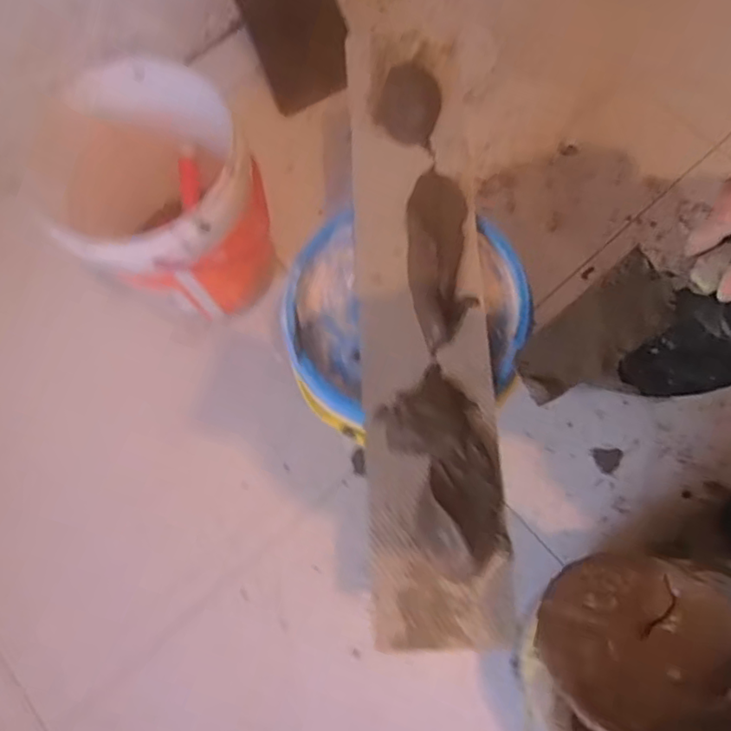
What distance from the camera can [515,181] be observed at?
113.6 centimetres

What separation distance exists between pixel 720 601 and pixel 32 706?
38.93 inches

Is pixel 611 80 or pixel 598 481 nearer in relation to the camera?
pixel 598 481

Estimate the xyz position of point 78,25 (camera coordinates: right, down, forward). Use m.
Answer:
(-0.481, -0.570, 1.015)

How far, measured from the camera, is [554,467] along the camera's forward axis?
3.267ft

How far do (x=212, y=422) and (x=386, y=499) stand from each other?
46.5 cm

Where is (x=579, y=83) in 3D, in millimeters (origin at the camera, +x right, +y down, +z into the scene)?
(418, -549, 1180)

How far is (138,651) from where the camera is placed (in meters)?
0.99

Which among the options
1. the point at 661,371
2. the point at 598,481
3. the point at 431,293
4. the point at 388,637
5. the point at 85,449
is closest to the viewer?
the point at 388,637

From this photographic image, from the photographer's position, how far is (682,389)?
2.860 ft

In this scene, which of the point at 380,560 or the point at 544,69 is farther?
the point at 544,69

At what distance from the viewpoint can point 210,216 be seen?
808mm

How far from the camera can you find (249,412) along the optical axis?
103.3cm

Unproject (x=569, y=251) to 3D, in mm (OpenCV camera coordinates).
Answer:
(371, -207, 1102)

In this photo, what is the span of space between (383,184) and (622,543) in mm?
659

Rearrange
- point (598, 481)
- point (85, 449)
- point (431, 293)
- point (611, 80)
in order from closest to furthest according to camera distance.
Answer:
point (431, 293) < point (598, 481) < point (85, 449) < point (611, 80)

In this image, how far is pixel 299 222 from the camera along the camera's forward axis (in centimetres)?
116.4

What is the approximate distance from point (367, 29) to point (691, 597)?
1200mm

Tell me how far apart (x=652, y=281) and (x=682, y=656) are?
0.985 ft

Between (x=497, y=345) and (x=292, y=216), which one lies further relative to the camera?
(x=292, y=216)

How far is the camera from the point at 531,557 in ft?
3.11

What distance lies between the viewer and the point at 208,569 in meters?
1.00

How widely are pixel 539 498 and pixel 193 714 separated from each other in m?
0.64
